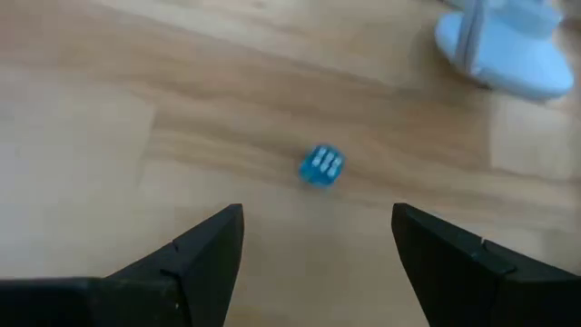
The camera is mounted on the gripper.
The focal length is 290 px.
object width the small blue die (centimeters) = 1.6
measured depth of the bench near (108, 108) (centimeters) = 12.4
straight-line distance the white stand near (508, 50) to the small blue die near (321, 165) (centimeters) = 12.8
